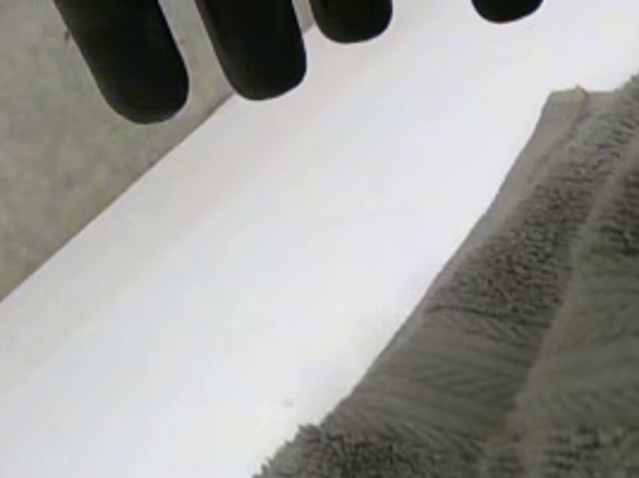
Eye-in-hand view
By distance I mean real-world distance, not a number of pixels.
### Measure pixel [455, 235] to pixel [424, 154], straight line. A rough figure will do.
8 cm

### Give the depth of pixel [281, 402] relative to the camera. A rough figure will do.
33 cm

### How far away does pixel [443, 25] sit from the point where this was shot? A rough figure will do.
50 cm

